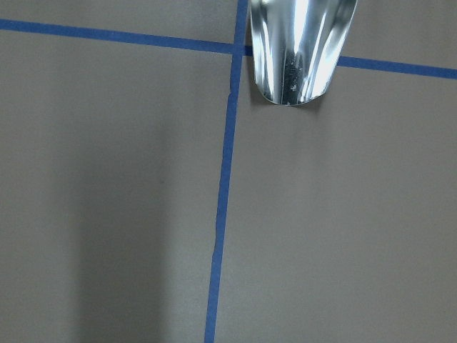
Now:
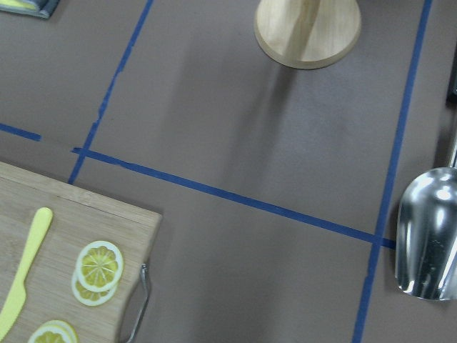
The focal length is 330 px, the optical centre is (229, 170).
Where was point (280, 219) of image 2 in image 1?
[118, 46]
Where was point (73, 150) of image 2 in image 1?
out of view
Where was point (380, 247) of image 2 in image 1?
[243, 57]
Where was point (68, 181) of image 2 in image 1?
out of view
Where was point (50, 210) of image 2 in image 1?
out of view
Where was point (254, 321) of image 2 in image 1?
[110, 171]
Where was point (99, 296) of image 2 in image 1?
out of view
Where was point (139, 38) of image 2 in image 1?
out of view
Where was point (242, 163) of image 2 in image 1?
out of view
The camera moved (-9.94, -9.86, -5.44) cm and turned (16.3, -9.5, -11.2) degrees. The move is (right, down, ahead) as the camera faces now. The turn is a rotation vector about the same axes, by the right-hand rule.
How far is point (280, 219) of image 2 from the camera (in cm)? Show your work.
Match in image 1: (118, 46)
Lens distortion: small
Corrected for the turn = (118, 46) rotated by (-16.3, 9.5, 11.2) degrees = (196, 135)
Disparity in x = 196 − 280 = -84 px
Pixels from centre = 196 − 229 = -33 px
Depth = (focal length × move right − pixels from centre × move ahead) / disparity = (330 × (-9.94) − (-33) × (-5.44)) / (-84) = (-3280.2 − 179.52) / (-84) = -3459.72 / (-84) = 41.2 cm
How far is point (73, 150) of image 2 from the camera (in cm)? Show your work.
Match in image 1: out of view, so can't triangulate
Estimated depth ≈ 46.5 cm
